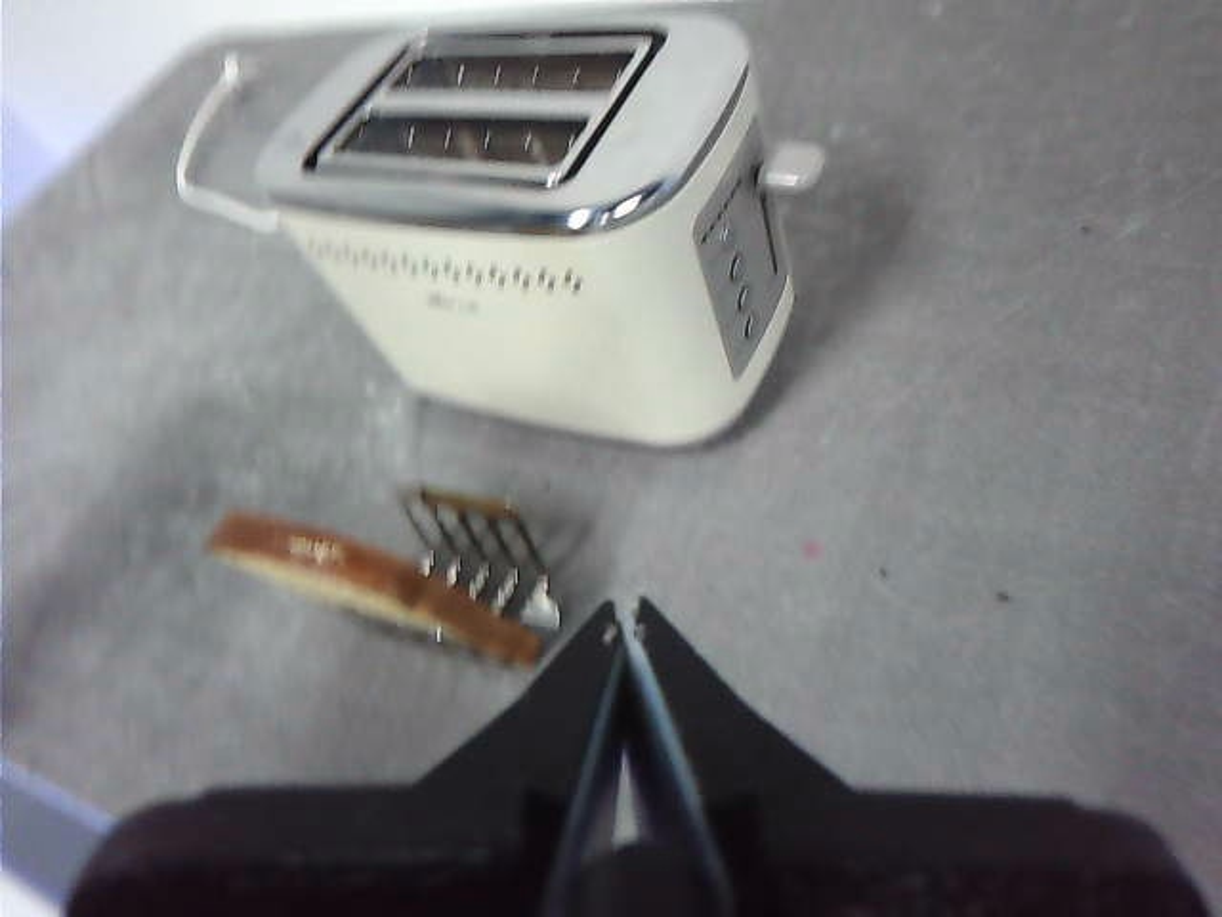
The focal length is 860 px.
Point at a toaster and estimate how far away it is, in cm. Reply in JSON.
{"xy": [537, 205], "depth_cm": 35.7}
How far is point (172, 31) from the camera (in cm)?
107.3
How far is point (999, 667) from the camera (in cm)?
37.6
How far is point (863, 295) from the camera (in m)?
0.52
